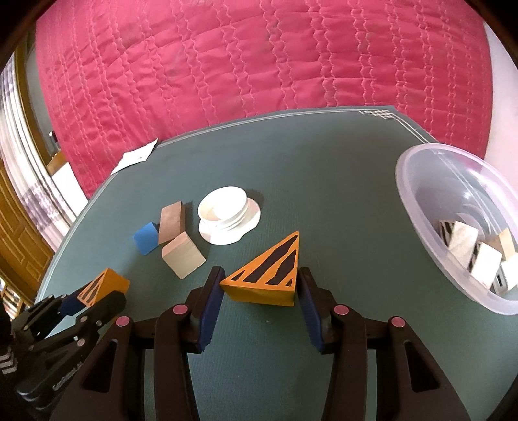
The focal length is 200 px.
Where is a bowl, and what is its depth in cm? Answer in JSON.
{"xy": [223, 205], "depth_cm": 18.8}
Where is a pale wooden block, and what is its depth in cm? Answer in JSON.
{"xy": [171, 227], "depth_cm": 19.5}
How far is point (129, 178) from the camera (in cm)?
37.3
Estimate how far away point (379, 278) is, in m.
0.126
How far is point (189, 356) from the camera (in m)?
0.114
